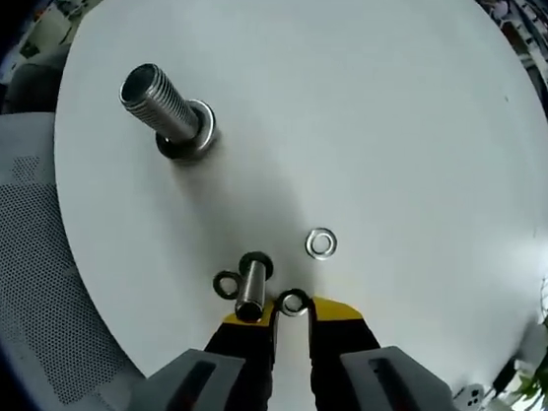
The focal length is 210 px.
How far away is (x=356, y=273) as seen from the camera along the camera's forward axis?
12.1cm

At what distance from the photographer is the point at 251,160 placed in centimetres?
11.9

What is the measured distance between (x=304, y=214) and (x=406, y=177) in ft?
0.257

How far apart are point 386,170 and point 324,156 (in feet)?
0.146

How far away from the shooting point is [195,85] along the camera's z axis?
11.9cm

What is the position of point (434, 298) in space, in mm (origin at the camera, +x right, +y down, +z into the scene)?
(133, 78, 124)

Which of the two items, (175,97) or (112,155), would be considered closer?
(175,97)

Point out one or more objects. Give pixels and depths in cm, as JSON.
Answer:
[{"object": "shiny washer", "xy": [321, 241], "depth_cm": 12.0}, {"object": "small upright bolt", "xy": [251, 286], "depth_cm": 7.2}, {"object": "dark washer", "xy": [294, 302], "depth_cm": 11.8}, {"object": "large threaded stud", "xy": [165, 115], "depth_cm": 7.0}]

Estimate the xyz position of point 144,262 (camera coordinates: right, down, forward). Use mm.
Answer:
(-87, 37, 116)

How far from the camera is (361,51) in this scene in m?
0.124

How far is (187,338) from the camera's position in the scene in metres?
0.116

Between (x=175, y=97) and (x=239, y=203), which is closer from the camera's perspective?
(x=175, y=97)

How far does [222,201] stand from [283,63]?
103 mm

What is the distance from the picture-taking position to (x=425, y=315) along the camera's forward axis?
0.124 m

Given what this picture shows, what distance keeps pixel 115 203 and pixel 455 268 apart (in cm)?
27.6

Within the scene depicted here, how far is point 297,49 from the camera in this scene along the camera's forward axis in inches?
4.80

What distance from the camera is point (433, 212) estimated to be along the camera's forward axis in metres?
0.124
